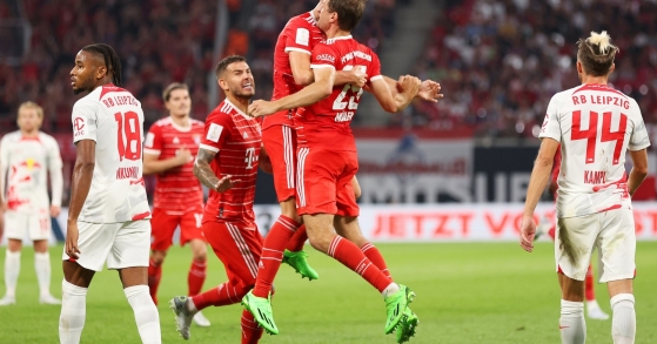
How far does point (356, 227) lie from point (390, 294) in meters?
1.67

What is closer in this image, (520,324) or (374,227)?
(520,324)

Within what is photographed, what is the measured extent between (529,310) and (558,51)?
110ft

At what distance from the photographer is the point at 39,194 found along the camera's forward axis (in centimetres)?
2384

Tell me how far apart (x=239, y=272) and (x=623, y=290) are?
12.1 feet

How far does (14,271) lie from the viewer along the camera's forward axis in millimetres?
23265

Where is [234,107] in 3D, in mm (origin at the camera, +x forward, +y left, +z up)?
(15219, 717, 493)

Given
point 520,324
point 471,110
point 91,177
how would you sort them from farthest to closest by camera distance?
point 471,110 > point 520,324 > point 91,177

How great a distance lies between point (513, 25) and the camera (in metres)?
56.2

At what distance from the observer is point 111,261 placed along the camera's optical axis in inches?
512

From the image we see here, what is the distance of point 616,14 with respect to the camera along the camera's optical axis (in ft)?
185

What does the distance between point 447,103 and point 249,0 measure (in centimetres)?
727

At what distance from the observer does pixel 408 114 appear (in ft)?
161

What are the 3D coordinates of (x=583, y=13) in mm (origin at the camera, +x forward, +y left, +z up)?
(56627, -7234, 4501)

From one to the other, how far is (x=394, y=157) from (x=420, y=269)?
1266cm

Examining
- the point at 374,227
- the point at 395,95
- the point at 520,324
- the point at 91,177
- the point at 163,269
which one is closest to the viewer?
the point at 91,177

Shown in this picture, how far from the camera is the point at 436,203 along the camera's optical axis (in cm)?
4353

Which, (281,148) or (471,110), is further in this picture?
(471,110)

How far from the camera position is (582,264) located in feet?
41.5

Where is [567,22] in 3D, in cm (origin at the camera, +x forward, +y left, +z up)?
(5644, -675, 422)

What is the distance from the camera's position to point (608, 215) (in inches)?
497

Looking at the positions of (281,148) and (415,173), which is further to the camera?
(415,173)

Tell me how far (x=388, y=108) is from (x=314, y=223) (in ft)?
3.62
